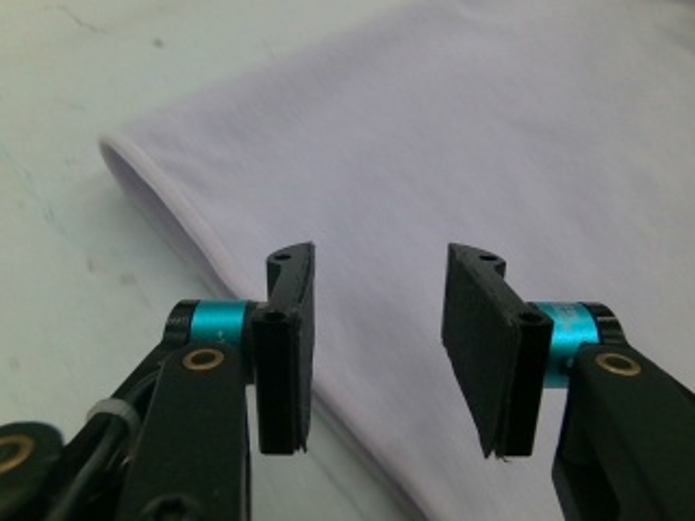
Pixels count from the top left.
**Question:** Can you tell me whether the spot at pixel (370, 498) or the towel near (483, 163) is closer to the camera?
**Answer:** I'd say the spot at pixel (370, 498).

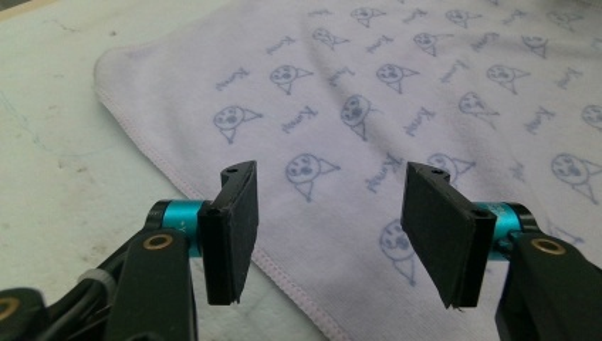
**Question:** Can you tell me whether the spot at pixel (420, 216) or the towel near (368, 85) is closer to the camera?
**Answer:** I'd say the spot at pixel (420, 216).

